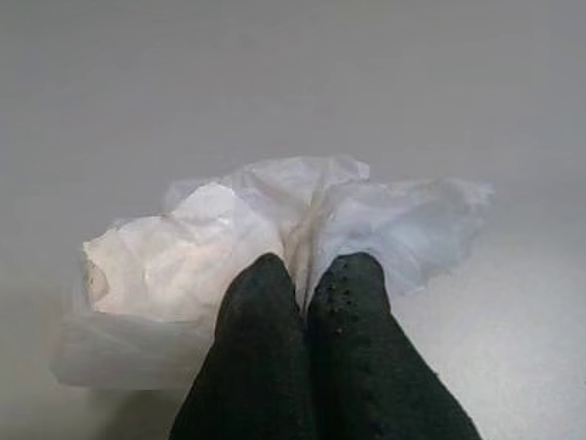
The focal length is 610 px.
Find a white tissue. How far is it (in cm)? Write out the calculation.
Location: (159, 273)
Opposite edges: (62, 333), (429, 181)
Span in pixels = sqrt((429 - 62)^2 + (333 - 181)^2) = 397 px
True span ≈ 8.1 cm
Distance = focal length * true span / span in pixels = 610 * 8.1 / 397 = 12.4 cm
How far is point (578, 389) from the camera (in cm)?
14.9
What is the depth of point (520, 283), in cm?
17.9
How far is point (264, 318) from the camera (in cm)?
7.3
